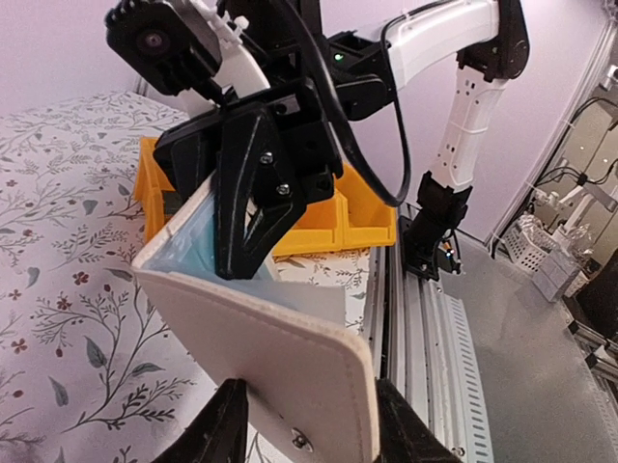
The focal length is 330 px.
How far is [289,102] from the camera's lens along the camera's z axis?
163 mm

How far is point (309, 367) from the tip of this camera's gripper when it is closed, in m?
0.03

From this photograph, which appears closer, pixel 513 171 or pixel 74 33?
pixel 74 33

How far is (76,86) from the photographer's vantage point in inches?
22.37

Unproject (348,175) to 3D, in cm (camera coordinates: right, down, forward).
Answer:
(7.4, -9.1, 57.2)

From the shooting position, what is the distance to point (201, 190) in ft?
0.44

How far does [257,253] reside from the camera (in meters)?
0.14

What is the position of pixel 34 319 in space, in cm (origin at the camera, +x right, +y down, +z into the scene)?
(-22.5, 7.7, 20.1)

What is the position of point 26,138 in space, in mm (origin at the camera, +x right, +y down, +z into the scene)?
(-455, -144, 390)

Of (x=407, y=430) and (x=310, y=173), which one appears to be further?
(x=310, y=173)

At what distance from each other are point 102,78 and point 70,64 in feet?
0.40

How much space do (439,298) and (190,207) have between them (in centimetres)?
44.2

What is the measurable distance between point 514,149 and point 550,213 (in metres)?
0.64

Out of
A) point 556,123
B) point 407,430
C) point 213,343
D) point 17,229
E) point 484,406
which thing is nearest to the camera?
point 407,430

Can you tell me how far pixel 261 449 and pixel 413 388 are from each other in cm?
17.9

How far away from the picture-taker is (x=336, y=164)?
7.27 inches

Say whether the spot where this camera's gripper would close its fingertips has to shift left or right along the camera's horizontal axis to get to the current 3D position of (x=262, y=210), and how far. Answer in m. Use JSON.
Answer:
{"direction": "left", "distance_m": 0.023}

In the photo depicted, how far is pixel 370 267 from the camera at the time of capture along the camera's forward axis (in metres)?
0.47

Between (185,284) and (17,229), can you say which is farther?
(17,229)

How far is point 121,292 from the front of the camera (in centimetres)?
26.8

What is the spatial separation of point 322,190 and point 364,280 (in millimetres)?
282

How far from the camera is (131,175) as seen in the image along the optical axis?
0.43 metres

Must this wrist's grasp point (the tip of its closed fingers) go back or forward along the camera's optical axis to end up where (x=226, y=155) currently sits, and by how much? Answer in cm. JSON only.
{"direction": "forward", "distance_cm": 4.8}

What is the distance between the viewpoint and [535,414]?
317mm

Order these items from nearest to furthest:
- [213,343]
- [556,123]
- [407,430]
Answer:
[407,430]
[213,343]
[556,123]

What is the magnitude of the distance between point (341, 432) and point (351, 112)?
0.23 meters

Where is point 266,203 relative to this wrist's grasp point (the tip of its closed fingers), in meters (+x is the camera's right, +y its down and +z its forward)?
(-0.021, -0.064, 0.078)
